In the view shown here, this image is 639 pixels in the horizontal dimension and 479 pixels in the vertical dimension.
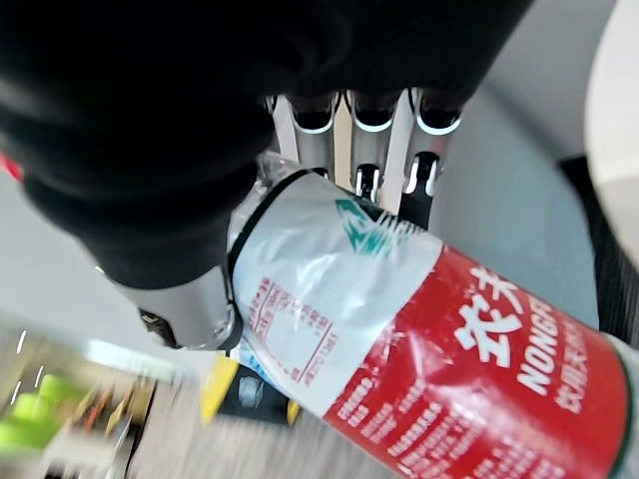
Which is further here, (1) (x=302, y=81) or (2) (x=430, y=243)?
(2) (x=430, y=243)

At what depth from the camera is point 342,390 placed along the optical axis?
0.076 m

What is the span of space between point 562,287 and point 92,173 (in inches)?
24.11

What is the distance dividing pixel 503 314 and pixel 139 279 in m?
0.085

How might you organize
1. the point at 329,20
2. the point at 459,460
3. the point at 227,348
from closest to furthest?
the point at 329,20
the point at 459,460
the point at 227,348

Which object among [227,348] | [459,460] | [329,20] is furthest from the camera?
[227,348]

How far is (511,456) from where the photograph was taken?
70 millimetres

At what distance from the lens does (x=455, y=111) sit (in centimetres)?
8.8

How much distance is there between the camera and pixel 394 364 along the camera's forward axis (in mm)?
72

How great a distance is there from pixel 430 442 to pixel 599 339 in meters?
0.056

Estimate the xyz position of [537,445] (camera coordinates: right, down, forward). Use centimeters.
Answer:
(5.1, 4.2, 6.9)

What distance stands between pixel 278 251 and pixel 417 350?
0.135 ft

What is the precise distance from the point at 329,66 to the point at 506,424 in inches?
3.23

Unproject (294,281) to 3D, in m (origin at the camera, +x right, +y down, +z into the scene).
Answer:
(-0.003, 0.007, 0.080)

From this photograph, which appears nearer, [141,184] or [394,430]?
[141,184]

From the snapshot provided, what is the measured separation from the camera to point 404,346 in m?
0.071

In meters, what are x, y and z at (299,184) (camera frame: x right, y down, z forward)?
(-0.002, -0.021, 0.092)

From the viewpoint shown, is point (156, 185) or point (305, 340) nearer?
point (156, 185)

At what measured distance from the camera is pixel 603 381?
0.243 feet

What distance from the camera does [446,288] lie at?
0.077 meters

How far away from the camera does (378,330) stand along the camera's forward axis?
7.3 cm

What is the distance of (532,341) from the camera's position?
7.6 centimetres
